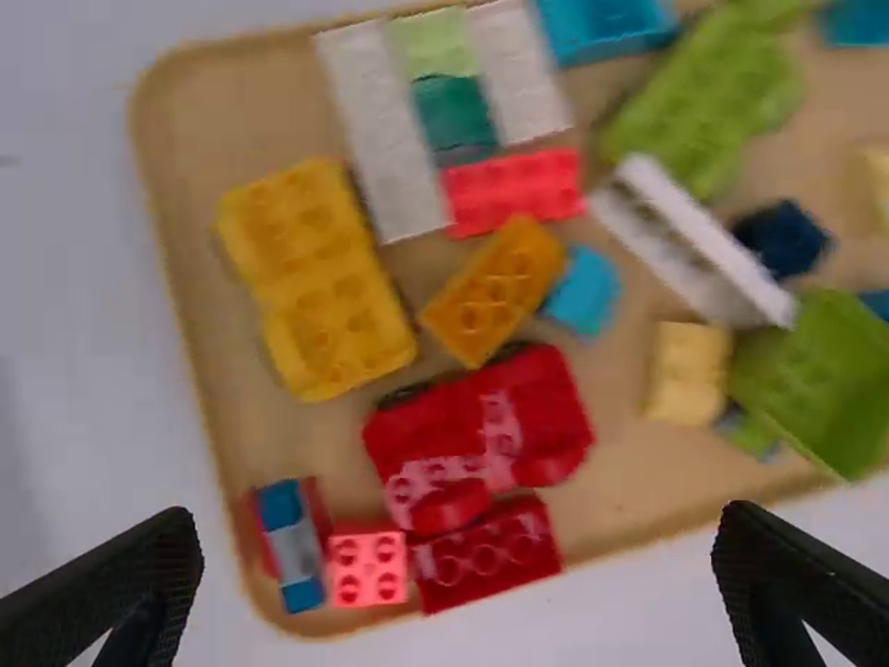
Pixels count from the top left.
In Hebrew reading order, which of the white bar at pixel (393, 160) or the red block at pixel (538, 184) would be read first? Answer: the red block
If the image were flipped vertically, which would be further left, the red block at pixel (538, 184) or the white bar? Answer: the white bar
